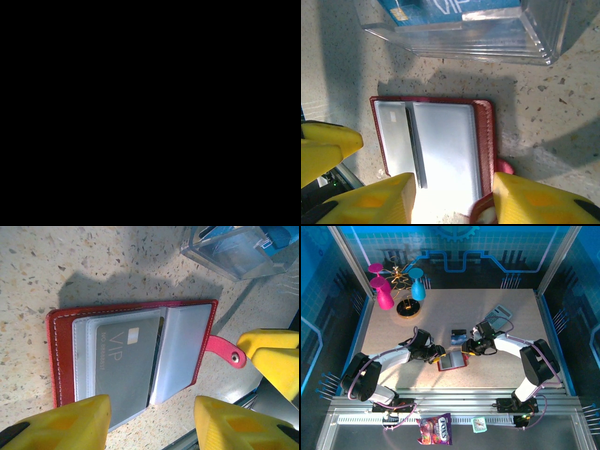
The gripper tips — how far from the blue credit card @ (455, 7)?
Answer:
Approximately 85 mm
